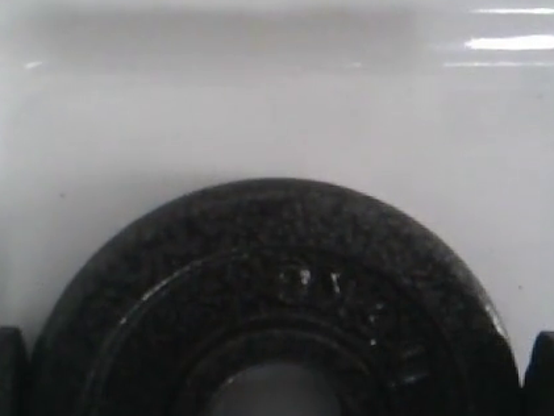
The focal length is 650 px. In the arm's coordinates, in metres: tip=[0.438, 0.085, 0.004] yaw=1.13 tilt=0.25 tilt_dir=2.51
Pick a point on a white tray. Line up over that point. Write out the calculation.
White tray: pixel (521, 108)
Spot straight below the gripper: (282, 375)
Gap right in the image ≈ 0.047 m
Gap up in the image ≈ 0.051 m
Image right, in the arm's axes = (cos(yaw), sin(yaw)) = (cos(1.13), sin(1.13)) = (0.427, 0.904)
Image up, in the arm's axes = (-sin(yaw), cos(yaw)) = (-0.904, 0.427)
Move = gap right × image right + gap up × image up = 0.047 × (0.427, 0.904) + 0.051 × (-0.904, 0.427) = (-0.026, 0.064) m
New position = tip + move = (0.438, 0.085) + (-0.026, 0.064) = (0.412, 0.149) m
Length of the move = √((-0.026)² + 0.064²) = 0.069 m
Lined up before moving (within 0.02 m)? 0.069 ≥ 0.02, so no
